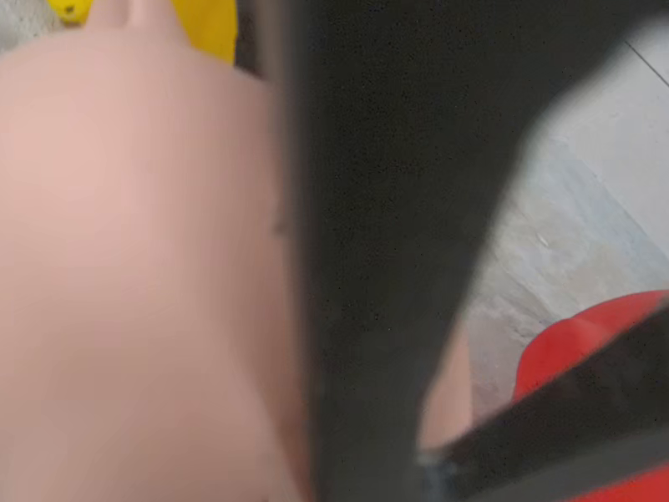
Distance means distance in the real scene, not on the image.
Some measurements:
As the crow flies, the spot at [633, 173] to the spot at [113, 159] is 21.3 in.
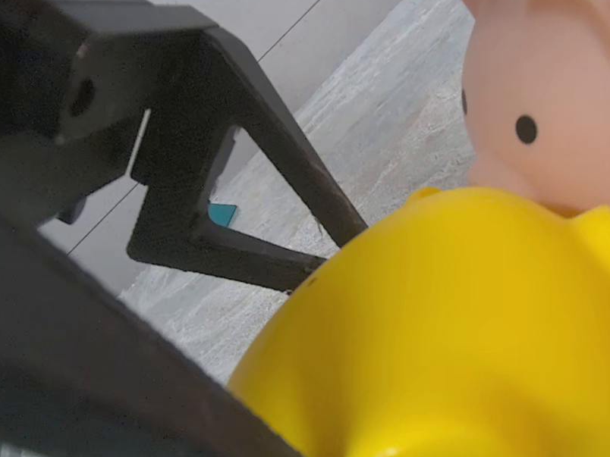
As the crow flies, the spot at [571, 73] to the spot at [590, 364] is 2.8 in.
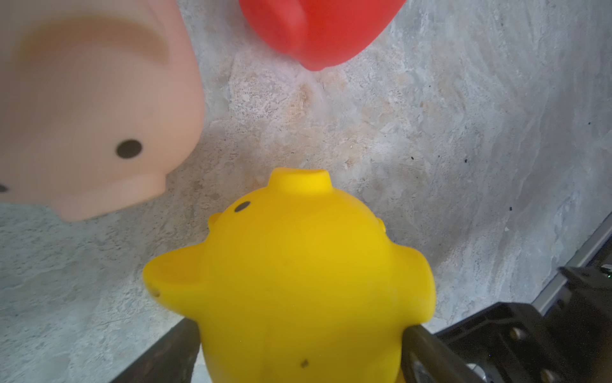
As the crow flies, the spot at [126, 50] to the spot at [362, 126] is 6.2 in.
